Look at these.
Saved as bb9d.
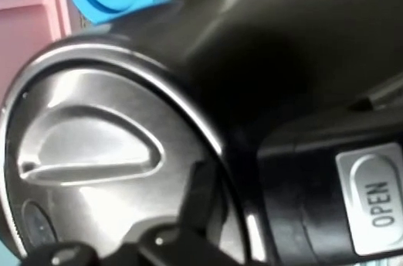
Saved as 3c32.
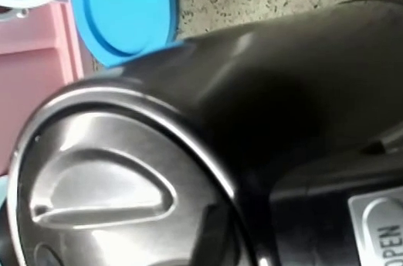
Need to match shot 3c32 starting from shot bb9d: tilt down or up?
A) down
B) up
B
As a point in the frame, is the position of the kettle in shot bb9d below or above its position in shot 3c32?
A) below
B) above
B
